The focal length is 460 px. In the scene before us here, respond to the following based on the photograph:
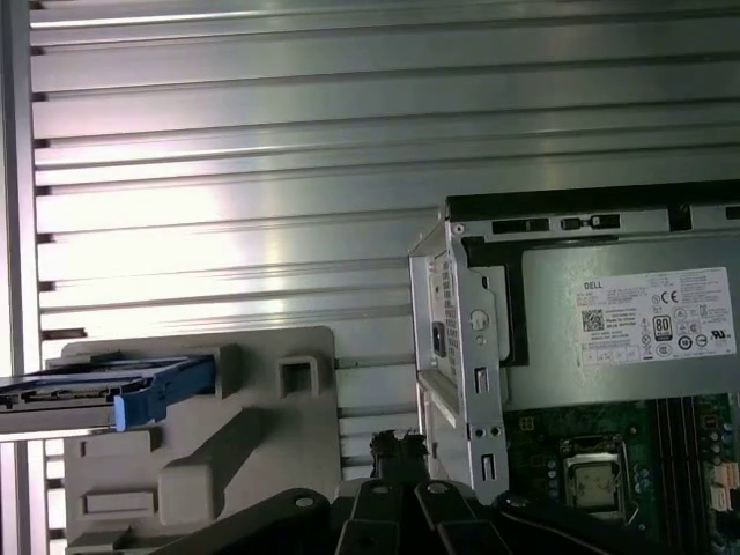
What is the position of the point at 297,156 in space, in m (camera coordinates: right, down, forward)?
(-0.060, -0.105, 0.380)

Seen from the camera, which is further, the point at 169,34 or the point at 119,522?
the point at 169,34

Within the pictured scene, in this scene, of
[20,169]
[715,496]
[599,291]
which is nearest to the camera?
[599,291]

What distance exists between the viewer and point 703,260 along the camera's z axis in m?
0.221

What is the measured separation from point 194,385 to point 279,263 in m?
0.123

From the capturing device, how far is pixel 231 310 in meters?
0.373

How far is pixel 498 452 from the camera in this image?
7.87 inches

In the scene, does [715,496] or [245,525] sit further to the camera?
[715,496]

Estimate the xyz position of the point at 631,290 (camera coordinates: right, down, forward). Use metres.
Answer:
(0.127, 0.004, 0.220)

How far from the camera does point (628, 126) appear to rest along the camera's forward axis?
0.385 meters

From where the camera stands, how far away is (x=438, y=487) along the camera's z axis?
0.117 meters

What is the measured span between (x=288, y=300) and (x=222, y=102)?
0.575ft

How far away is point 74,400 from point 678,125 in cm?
47.8

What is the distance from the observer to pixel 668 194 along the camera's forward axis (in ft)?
0.695

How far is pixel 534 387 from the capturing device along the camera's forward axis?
217 millimetres

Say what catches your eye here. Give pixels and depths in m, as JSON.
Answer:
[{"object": "disk", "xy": [103, 390], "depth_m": 0.219}, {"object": "grey stand", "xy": [232, 464], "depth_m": 0.270}]

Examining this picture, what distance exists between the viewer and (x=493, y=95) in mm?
385

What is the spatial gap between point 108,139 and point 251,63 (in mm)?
136
